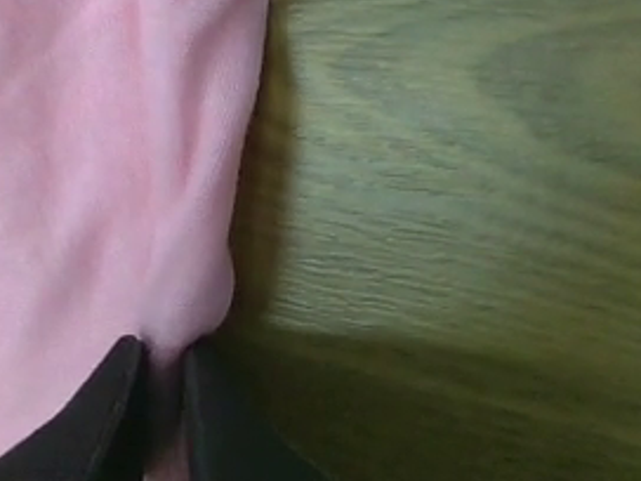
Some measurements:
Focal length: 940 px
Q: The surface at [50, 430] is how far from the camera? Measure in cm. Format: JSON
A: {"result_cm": 10}
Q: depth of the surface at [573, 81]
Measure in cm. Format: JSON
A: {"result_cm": 13}
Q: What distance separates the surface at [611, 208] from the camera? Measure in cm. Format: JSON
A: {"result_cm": 13}
